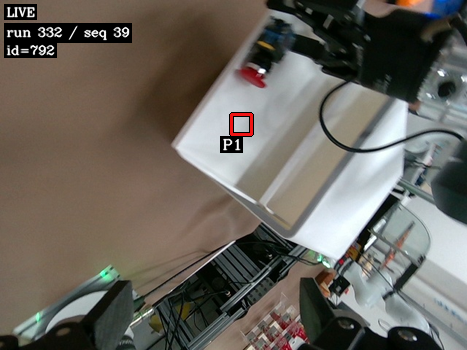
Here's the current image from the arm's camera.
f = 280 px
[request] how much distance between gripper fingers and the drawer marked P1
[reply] about 28.1 cm
